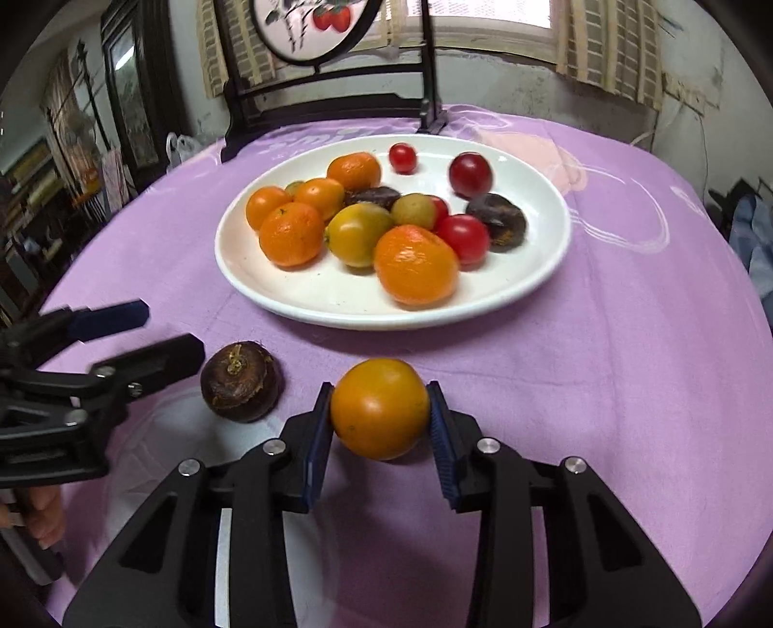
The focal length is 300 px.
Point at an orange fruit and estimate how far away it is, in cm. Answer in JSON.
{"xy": [379, 408], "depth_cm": 9.6}
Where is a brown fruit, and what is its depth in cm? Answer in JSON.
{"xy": [240, 380], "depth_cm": 12.3}
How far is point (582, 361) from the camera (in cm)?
12.9
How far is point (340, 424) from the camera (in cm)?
10.1
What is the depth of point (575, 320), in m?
0.14
